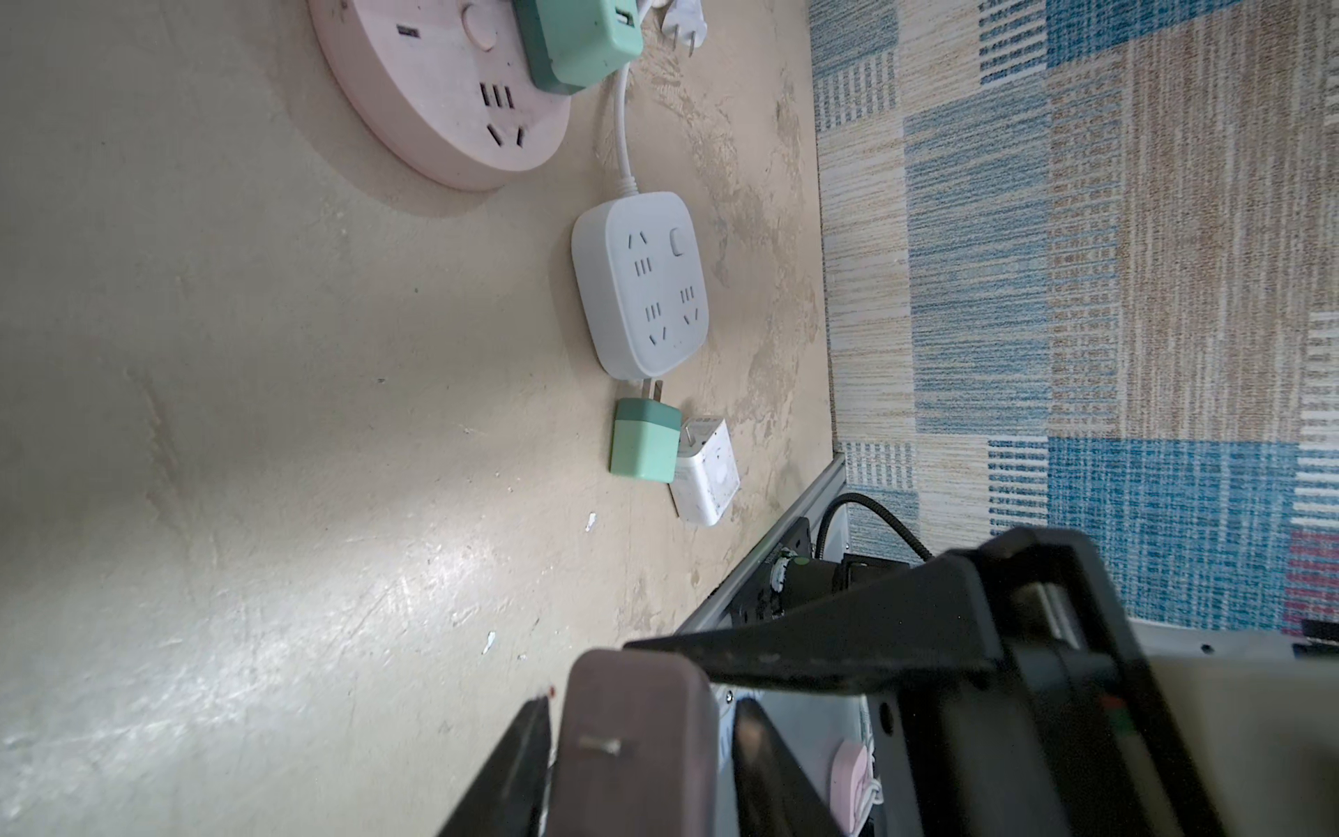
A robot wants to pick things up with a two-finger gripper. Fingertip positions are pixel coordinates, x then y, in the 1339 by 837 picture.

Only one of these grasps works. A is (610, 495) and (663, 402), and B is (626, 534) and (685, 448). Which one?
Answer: A

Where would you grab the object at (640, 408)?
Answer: [[633, 508], [658, 387]]

